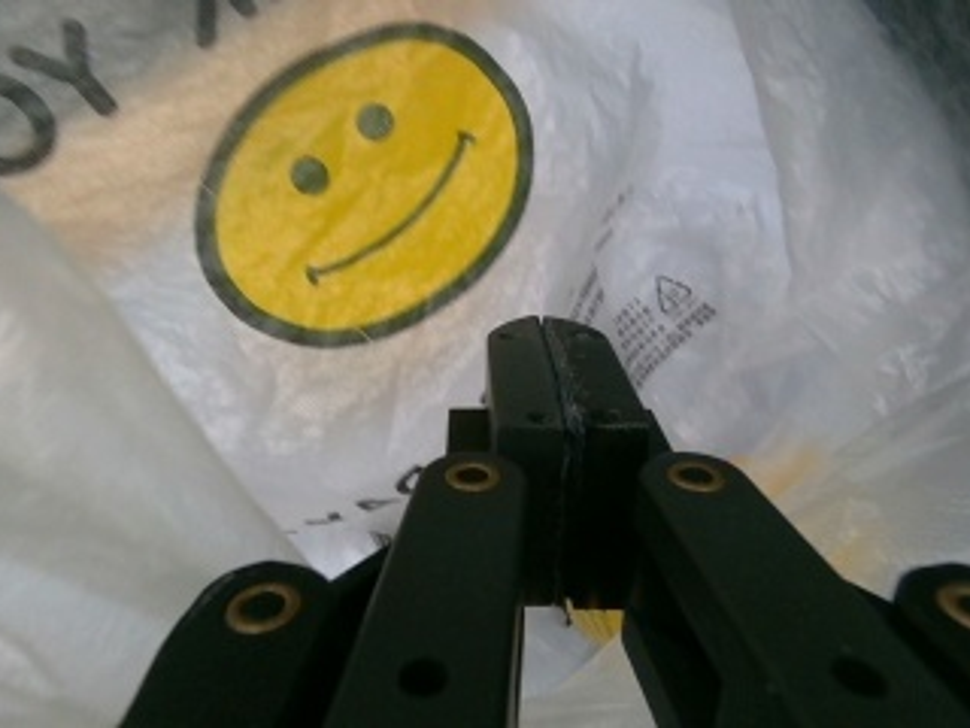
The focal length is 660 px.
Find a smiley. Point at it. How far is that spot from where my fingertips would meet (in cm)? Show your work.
Where the fingertips would meet: at (535, 376), depth ≈ 11.2 cm
Smiley: at (365, 183), depth ≈ 22.1 cm
Forward = object depth - fingertip depth = 22.1 - 11.2 = 10.9 cm
Right of the fingertips ≈ -4.7 cm
Down from the fingertips ≈ -6.3 cm
Distance = √(forward² + right² + down²) = √(10.9² + (-4.7)² + (-6.3)²) = 13.4 cm
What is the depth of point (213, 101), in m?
0.203
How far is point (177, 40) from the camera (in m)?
0.195
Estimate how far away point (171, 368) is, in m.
0.205
